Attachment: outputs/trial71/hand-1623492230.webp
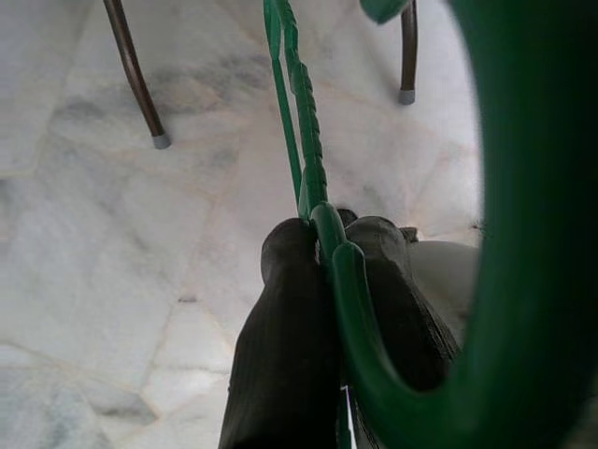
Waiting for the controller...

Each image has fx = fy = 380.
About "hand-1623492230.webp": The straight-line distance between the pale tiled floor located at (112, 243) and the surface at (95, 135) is 18 centimeters.
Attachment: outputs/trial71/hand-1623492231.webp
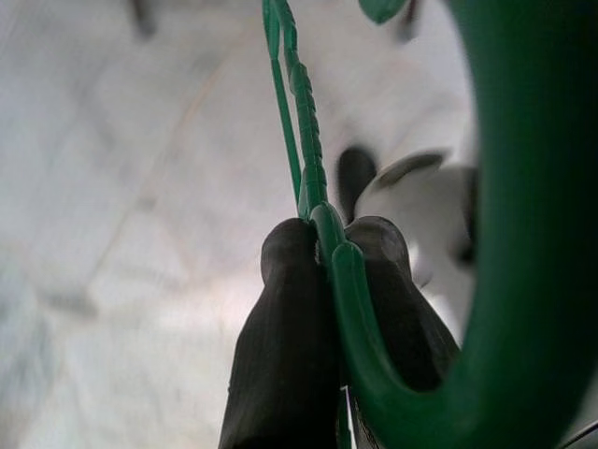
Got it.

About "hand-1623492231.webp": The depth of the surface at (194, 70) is 57 centimeters.
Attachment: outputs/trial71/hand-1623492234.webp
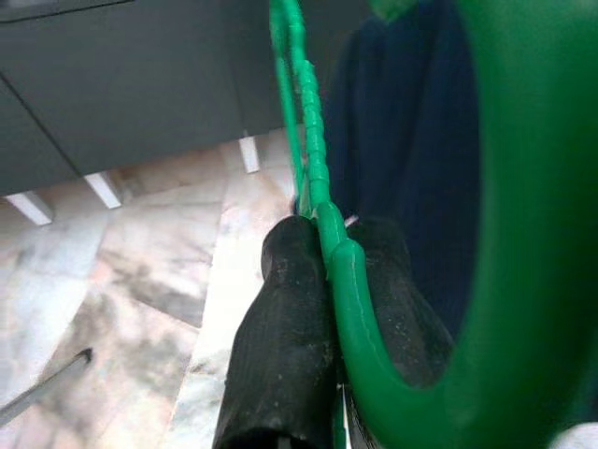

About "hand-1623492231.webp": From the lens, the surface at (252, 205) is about 60 centimeters away.
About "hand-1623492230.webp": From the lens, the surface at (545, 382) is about 6 centimeters away.
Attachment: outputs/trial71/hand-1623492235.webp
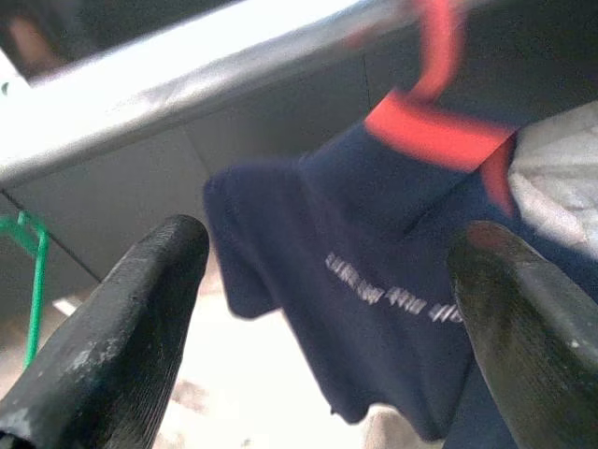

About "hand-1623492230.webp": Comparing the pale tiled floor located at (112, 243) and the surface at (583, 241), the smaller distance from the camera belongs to the surface at (583, 241).
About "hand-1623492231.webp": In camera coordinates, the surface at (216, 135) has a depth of 59 centimeters.
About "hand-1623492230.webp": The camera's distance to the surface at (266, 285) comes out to 8 centimeters.
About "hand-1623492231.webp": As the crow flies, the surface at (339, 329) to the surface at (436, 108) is 56 centimeters.
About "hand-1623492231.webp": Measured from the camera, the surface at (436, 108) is 56 centimeters away.
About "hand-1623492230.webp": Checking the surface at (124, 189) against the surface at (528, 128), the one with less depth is the surface at (528, 128).
